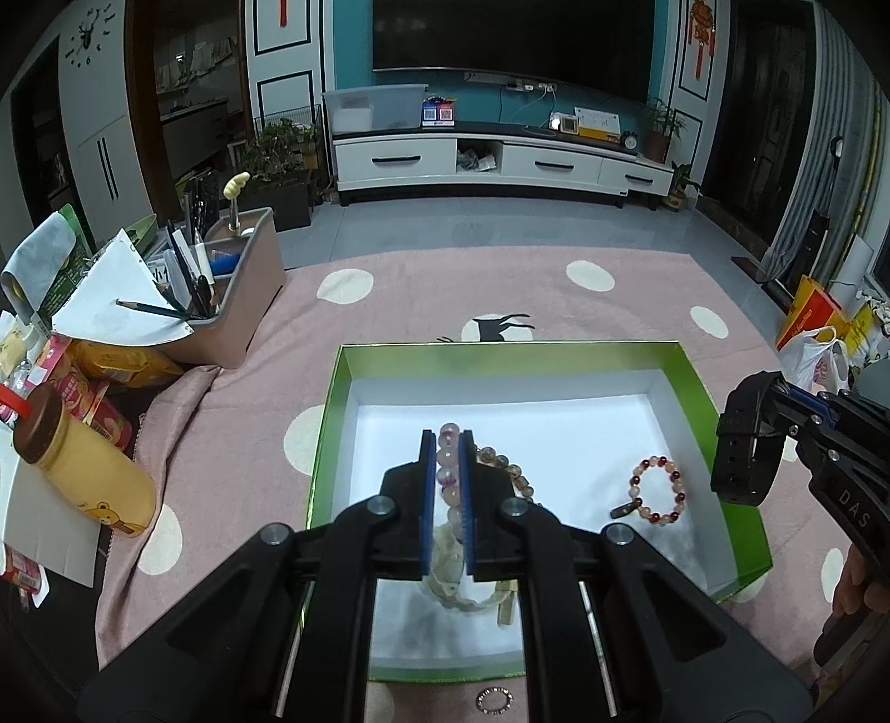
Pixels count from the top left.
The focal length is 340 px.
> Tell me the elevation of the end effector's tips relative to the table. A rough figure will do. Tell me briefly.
The drop is 5 inches.
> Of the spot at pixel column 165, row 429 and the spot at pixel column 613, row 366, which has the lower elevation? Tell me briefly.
The spot at pixel column 165, row 429 is lower.
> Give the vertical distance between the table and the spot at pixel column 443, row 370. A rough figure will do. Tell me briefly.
It's 2 inches up.
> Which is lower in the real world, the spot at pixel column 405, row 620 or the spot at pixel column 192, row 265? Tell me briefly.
It's the spot at pixel column 405, row 620.
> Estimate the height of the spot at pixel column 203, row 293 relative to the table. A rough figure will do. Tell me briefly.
It's 3 inches up.
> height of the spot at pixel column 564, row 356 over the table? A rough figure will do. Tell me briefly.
Its height is 2 inches.
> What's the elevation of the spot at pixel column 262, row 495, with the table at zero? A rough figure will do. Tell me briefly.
It's 0 inches up.
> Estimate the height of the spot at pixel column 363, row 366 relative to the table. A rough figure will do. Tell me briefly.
It's 2 inches up.
